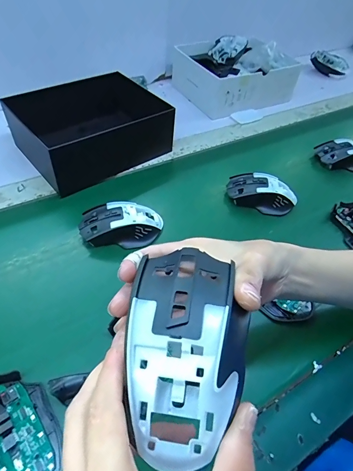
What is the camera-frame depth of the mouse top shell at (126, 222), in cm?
44.3
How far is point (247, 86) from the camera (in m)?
0.702
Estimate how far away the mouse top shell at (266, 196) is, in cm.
50.9
